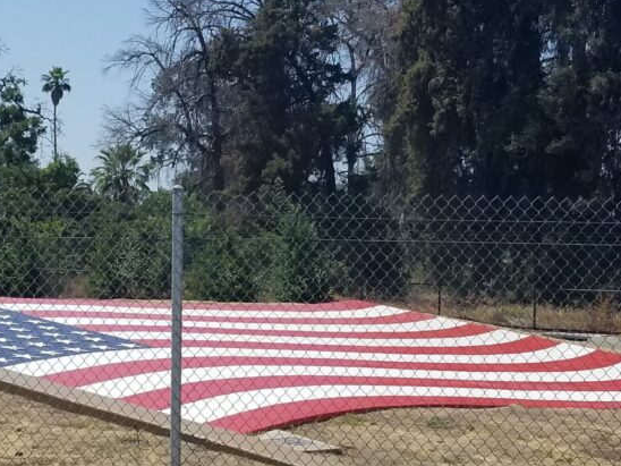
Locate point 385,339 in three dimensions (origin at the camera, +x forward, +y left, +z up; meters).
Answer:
(14.20, -0.90, -1.28)

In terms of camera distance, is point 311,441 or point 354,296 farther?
point 354,296

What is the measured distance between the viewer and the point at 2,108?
156ft

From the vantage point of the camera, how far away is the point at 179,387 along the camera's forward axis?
5.80 meters

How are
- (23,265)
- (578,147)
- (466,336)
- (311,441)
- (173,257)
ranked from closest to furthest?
1. (173,257)
2. (311,441)
3. (23,265)
4. (466,336)
5. (578,147)

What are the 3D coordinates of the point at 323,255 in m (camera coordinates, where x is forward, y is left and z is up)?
(9.82, -0.11, -0.19)

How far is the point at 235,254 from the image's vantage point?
28.6 feet

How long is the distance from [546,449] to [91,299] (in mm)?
7060

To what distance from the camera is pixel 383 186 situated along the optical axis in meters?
34.5

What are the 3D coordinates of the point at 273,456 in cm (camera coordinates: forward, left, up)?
(706, 22, -134)

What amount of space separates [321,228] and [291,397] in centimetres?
191

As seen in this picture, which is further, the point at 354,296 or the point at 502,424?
the point at 354,296

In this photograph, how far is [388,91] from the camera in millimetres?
36096

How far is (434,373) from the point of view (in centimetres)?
1191

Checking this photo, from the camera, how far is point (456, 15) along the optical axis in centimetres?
3048

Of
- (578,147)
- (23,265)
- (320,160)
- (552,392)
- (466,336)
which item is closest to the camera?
(23,265)

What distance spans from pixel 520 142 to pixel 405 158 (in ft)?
16.2

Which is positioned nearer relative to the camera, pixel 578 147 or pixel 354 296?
pixel 354 296

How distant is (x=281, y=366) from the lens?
11721 mm

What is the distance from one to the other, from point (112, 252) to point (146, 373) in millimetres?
1906

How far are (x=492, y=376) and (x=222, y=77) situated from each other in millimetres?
29107

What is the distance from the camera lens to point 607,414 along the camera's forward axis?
10043 millimetres

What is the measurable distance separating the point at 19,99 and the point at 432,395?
1591 inches
